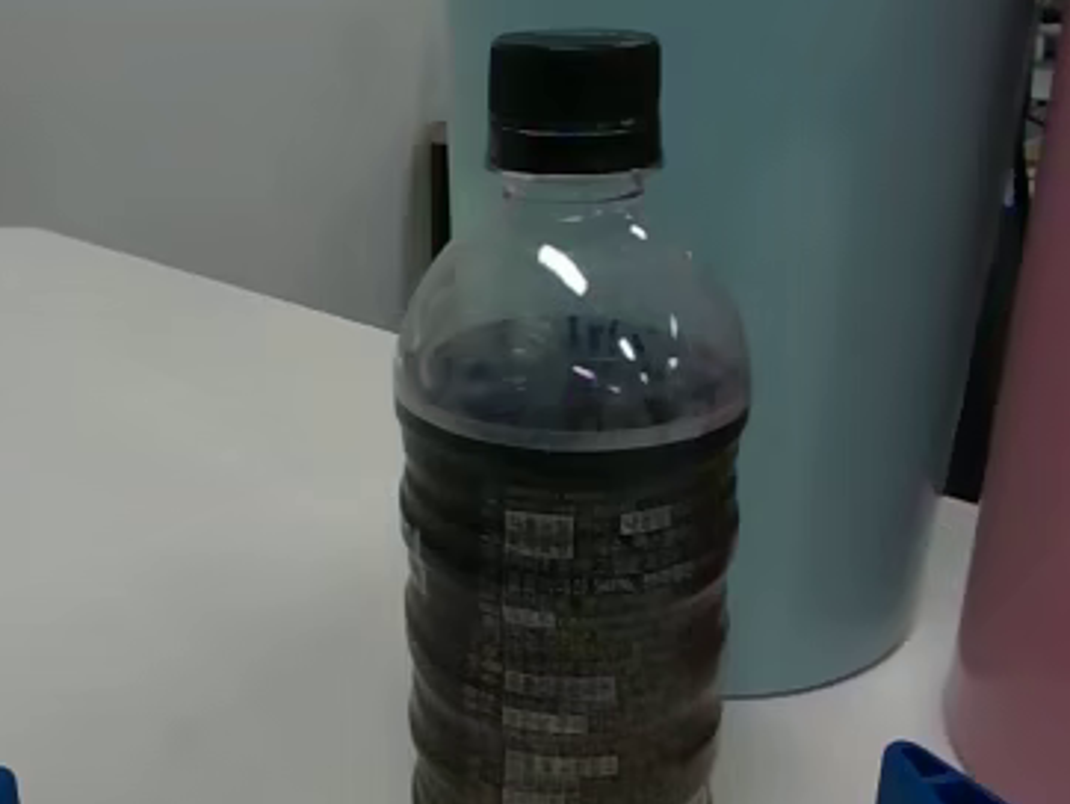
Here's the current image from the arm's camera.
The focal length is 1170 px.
Operator: Suppose a life-size photo of the bottle seen at (571, 424) is scaled to the real-world size of the ridged black cap seen at (542, 101). Does it get reduced?
Robot: yes
Operator: If the bottle seen at (571, 424) were set centered on the ridged black cap seen at (542, 101), would some of the ridged black cap seen at (542, 101) still show around it when seen from above?
Robot: no
